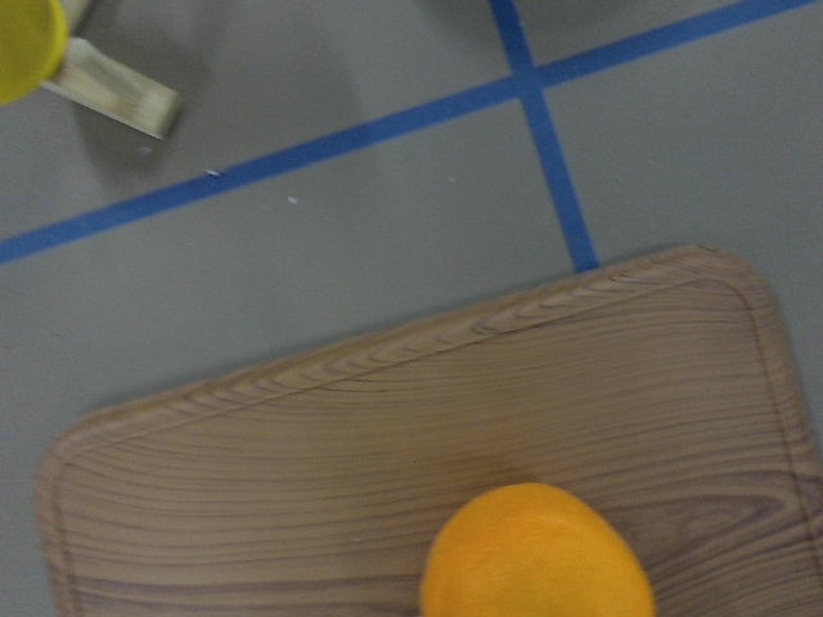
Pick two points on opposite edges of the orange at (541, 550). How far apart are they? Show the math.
Real size ≈ 6.7 cm
Edges: (431, 550), (630, 550)
Size in pixels = 630 - 431 = 199 px
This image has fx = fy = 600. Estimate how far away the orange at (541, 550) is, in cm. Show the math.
Depth = focal length · real size / size in pixels = 600 · 6.7 / 199 = 20.2 cm
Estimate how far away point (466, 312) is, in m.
0.238
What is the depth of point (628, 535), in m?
0.229
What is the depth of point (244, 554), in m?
0.232
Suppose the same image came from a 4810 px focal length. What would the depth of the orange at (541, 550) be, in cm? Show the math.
Depth = focal length · real size / size in pixels = 4810 · 6.7 / 199 = 161.9 cm
